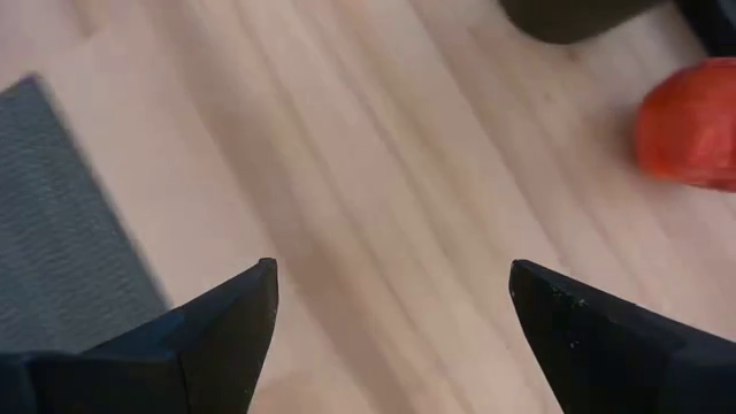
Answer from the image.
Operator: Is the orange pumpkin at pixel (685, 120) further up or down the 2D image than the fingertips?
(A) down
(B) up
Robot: B
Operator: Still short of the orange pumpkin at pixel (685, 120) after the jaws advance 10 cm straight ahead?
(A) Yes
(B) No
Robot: B
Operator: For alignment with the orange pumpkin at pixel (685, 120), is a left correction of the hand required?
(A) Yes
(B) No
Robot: B
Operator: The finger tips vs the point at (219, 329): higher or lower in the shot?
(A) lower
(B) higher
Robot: B
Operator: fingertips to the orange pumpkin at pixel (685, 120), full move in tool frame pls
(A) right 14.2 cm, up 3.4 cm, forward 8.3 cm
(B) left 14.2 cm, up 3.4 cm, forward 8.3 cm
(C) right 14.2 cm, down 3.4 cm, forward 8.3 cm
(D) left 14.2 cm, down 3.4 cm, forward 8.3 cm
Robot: A
